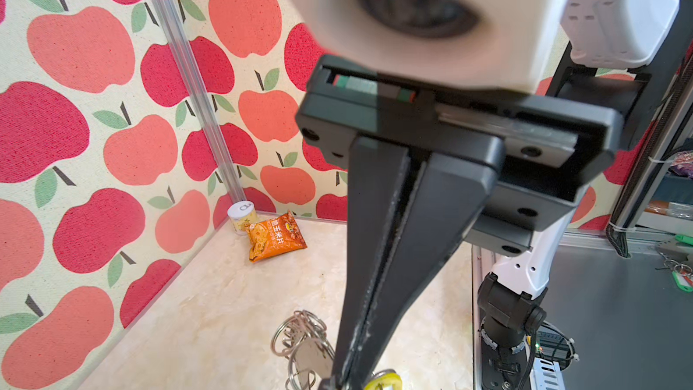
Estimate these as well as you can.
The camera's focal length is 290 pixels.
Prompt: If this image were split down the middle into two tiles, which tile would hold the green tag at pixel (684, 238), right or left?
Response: right

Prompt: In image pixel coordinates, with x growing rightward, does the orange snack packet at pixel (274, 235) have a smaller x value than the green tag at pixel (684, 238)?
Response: yes

